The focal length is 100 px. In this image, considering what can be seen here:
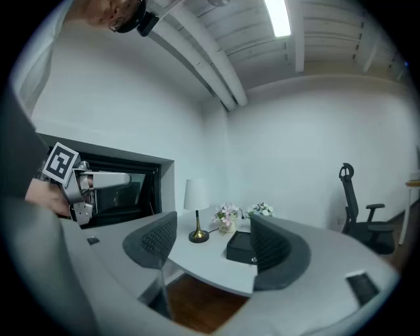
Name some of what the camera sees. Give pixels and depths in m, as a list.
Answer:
- black box (237, 246): 0.335 m

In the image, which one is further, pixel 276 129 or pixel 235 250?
pixel 276 129

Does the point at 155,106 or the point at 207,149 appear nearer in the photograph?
the point at 155,106

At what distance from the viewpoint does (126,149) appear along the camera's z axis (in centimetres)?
64.1

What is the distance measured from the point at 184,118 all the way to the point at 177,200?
105.7 cm

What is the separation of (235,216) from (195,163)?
889 millimetres

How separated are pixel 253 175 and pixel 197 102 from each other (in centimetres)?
155.7

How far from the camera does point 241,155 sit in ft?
4.699

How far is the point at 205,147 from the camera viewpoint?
155.8cm

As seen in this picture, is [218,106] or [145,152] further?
[218,106]

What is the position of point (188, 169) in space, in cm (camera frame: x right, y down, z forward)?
(-27.8, 4.0, 117.8)

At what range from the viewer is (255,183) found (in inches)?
50.38

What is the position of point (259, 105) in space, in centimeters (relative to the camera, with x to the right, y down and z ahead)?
(76.6, -96.2, 132.1)

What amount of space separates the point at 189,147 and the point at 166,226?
1.246 m

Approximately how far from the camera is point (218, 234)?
56.4 cm

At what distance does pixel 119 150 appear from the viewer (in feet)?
2.002

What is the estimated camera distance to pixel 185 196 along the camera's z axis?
0.531 m

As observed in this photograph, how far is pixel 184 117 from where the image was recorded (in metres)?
1.255
